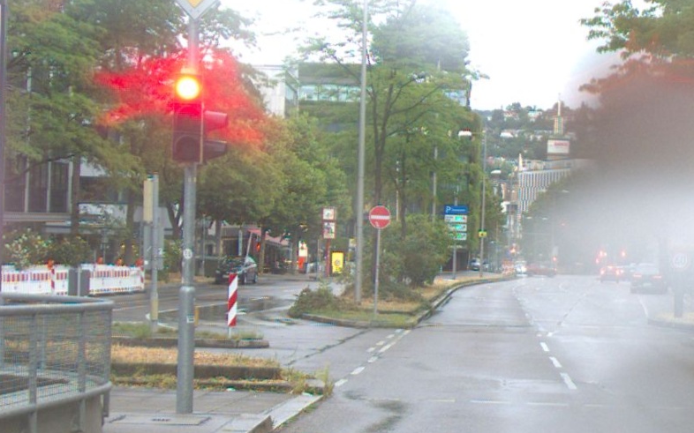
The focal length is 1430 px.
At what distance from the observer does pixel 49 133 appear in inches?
2119

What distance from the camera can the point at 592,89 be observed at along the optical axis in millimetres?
48074

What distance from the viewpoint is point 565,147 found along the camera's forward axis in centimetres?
4259

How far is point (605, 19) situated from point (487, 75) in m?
4.79

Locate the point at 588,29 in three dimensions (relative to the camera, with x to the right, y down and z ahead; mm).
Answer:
(8017, -5975, 47204)

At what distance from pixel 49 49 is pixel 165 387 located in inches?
1474

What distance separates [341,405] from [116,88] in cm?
4981

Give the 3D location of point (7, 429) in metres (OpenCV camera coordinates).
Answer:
(-2.10, 1.27, 9.19)

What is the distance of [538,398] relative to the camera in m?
17.7

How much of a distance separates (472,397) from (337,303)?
2545 centimetres

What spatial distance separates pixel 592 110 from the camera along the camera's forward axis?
139ft

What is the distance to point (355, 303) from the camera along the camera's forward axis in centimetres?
4348

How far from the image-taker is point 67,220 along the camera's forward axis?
267 ft

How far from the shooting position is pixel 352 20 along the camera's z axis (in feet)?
165

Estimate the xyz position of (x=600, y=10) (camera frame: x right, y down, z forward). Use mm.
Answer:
(8098, -6305, 45213)

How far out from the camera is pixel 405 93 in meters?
53.4

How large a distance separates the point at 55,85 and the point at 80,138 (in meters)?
10.8
